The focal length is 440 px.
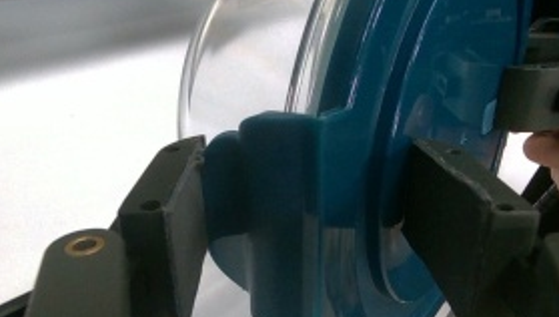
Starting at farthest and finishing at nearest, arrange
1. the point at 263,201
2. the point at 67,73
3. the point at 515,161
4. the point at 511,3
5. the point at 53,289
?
the point at 515,161
the point at 67,73
the point at 511,3
the point at 263,201
the point at 53,289

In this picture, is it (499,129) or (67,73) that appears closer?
(499,129)

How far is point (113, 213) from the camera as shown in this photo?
0.204 metres

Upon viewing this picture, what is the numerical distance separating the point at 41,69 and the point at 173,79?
71 mm

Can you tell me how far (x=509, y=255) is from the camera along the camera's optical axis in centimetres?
7.9

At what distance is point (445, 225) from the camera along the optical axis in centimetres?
9.3

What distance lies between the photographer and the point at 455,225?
0.291 ft

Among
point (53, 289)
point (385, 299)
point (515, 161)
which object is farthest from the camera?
point (515, 161)

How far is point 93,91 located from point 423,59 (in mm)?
182

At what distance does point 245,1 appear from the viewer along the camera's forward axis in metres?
0.134

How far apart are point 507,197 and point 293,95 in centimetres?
5.0

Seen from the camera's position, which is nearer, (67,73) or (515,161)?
(67,73)

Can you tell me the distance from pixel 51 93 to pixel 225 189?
15.6 cm

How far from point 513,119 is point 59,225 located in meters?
0.191

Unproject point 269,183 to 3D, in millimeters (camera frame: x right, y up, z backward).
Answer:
(-2, -6, -96)

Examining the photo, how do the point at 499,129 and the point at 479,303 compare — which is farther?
the point at 499,129

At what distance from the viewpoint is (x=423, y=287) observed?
148 mm

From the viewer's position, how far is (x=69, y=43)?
236 millimetres

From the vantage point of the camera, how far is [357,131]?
0.314ft

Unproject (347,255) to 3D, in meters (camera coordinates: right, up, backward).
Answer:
(0.016, -0.023, -0.103)

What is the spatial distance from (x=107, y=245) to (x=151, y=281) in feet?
0.038

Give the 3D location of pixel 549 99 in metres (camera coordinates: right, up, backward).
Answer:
(0.098, 0.021, -0.157)

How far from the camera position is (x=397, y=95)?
0.099 m
